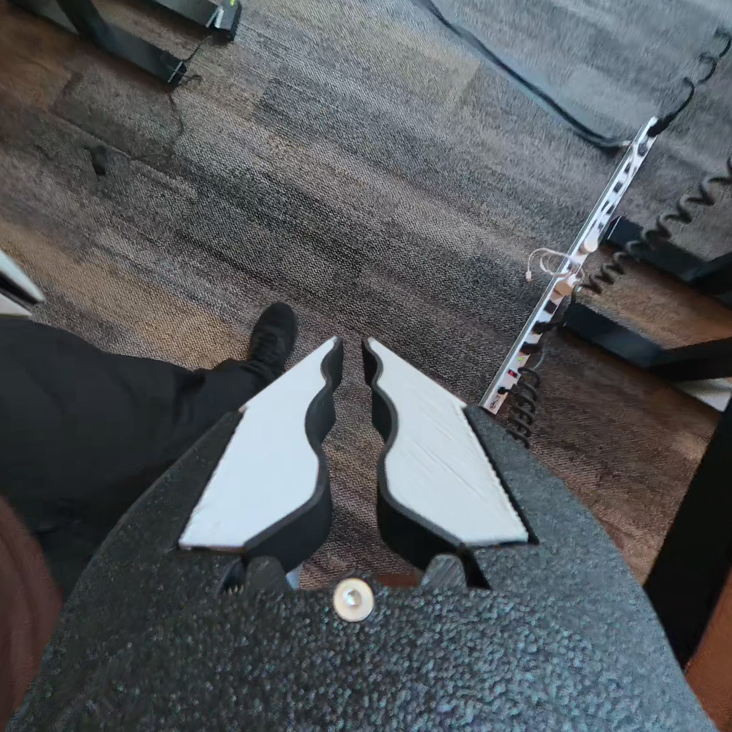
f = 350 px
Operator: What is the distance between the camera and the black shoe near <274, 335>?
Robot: 84.6 cm
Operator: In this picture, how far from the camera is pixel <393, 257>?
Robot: 95.0 cm
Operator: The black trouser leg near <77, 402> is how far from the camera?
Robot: 25.1 cm
